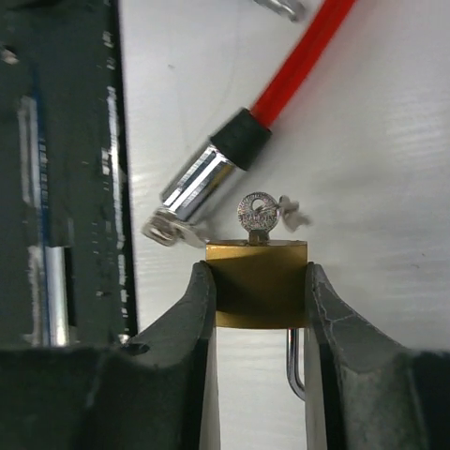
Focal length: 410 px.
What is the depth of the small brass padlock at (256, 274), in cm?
14.8
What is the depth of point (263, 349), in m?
0.201
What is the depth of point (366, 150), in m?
0.184
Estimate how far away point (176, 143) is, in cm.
22.2
